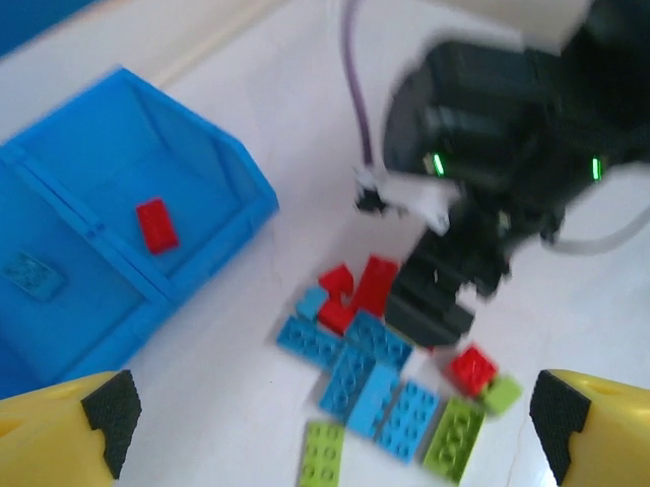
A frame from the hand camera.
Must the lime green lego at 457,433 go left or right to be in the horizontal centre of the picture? left
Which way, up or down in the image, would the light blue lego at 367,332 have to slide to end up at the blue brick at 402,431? down
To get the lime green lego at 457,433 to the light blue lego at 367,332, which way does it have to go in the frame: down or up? up
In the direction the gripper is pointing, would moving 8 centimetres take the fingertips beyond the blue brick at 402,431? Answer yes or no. no
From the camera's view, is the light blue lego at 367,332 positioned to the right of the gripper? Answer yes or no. yes
